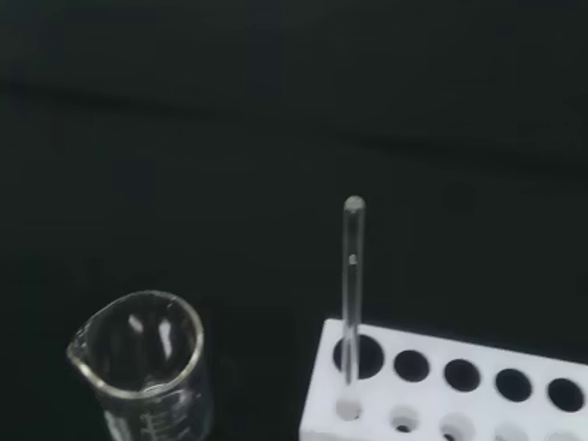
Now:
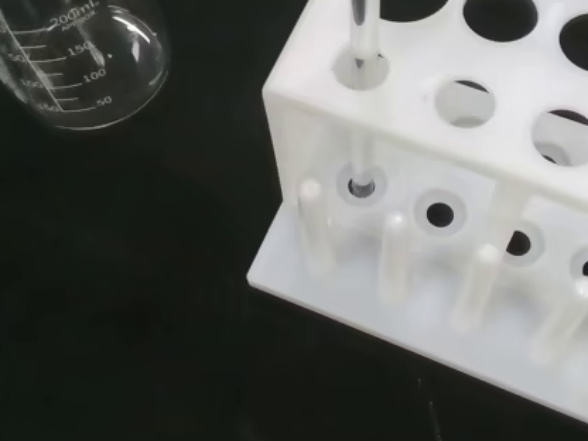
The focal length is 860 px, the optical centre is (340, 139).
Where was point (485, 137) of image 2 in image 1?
[418, 436]
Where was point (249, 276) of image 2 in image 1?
out of view
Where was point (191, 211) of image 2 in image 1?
out of view
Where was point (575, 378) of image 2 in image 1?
out of view
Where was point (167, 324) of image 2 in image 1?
out of view
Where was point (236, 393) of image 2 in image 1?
out of view
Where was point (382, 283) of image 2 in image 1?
out of view
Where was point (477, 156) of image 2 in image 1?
out of view
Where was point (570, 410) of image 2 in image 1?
out of view
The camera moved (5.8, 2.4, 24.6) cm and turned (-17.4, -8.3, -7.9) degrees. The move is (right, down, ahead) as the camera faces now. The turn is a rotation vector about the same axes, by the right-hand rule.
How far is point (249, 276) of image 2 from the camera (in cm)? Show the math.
In image 1: out of view, so can't triangulate
Depth: about 30.2 cm
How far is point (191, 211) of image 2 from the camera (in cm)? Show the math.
In image 1: out of view, so can't triangulate
Depth: about 31.8 cm
